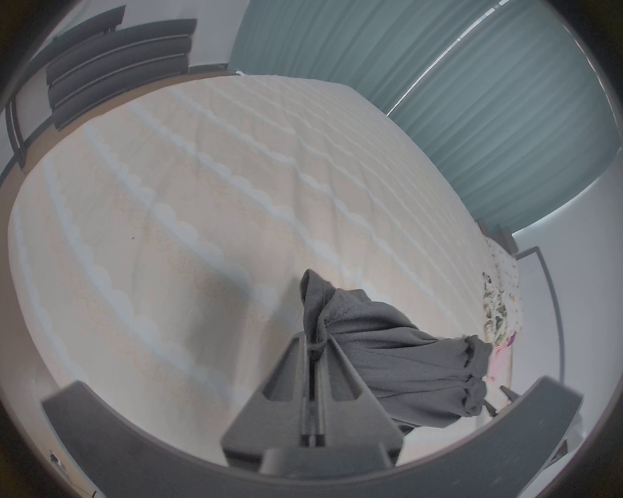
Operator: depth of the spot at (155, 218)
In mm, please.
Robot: Maybe 113 mm.
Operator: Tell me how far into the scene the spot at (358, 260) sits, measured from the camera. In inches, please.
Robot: Looks like 8 in.
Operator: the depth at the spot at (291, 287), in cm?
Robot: Approximately 15 cm.
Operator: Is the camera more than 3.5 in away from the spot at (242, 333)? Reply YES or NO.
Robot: YES
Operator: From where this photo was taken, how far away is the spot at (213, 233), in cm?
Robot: Close to 13 cm.
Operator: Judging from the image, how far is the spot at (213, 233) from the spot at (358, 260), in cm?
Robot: Looks like 16 cm.
